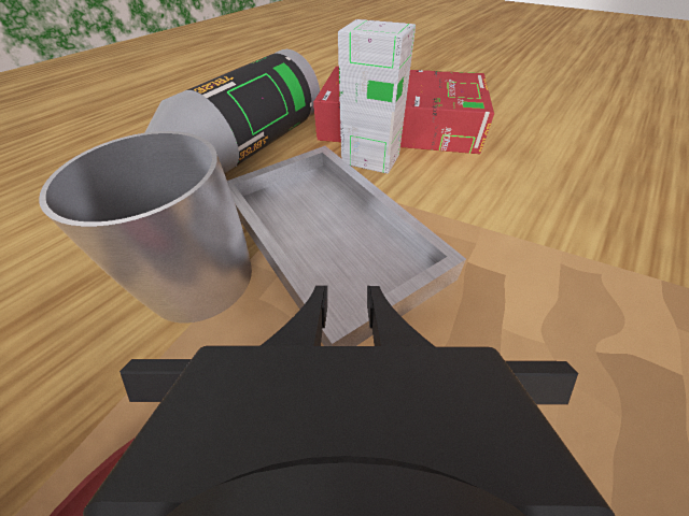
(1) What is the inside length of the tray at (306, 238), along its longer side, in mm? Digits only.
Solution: 146
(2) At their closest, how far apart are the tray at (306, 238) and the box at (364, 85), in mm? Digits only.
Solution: 14
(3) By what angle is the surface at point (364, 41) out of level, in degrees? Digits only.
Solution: 90
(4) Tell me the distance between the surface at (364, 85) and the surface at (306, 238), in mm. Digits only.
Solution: 124
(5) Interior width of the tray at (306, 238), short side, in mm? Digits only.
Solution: 80
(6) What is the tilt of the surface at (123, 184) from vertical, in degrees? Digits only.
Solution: 1
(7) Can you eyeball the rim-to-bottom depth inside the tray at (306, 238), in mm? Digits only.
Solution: 13
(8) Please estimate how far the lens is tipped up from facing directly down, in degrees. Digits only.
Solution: 41
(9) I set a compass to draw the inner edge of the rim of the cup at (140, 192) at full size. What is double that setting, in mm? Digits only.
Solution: 70
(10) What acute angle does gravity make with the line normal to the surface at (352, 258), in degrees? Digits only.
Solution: 0
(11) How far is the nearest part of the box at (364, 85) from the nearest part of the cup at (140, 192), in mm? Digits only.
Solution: 127
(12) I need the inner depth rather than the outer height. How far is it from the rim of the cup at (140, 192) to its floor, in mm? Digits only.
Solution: 81
